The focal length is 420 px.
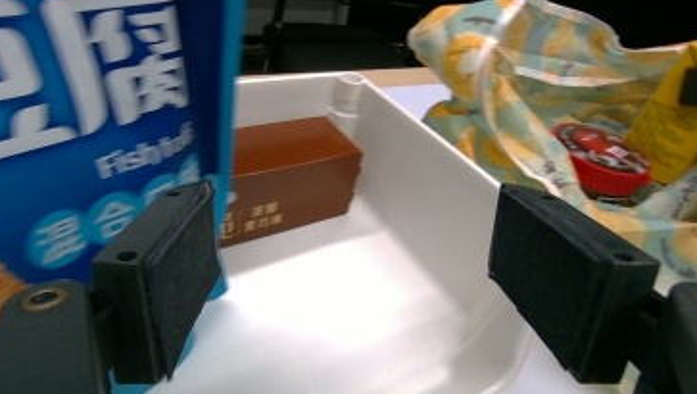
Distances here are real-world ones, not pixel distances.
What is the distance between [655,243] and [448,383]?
0.15 meters

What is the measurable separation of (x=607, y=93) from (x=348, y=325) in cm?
28.0

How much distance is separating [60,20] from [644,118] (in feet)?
1.11

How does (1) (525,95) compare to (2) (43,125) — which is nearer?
(2) (43,125)

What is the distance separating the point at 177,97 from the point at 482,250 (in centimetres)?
17.0

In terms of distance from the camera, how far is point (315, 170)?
252 mm

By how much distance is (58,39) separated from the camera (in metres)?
0.10

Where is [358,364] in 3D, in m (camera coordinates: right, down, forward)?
(0.005, 0.085, 0.210)

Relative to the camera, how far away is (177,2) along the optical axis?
121mm

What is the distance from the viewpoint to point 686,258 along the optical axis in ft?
0.81

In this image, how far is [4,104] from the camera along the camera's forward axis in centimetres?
9.8

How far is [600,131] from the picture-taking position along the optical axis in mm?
299

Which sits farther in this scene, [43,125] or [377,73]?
[377,73]

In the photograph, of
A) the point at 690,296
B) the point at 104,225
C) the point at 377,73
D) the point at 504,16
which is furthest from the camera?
the point at 377,73

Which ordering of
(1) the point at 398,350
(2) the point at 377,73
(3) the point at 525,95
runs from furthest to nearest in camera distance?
(2) the point at 377,73 → (3) the point at 525,95 → (1) the point at 398,350

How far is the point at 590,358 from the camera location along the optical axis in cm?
7.8

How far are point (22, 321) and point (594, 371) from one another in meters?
0.10

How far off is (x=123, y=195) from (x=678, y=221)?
0.29 m

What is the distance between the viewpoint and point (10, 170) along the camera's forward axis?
0.331 ft

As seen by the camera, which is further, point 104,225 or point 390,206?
point 390,206

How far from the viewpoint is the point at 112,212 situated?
0.403 feet

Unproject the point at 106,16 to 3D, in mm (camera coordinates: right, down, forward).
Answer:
(-64, -48, 109)

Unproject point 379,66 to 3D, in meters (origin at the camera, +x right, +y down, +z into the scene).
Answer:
(0.082, -0.357, 1.156)
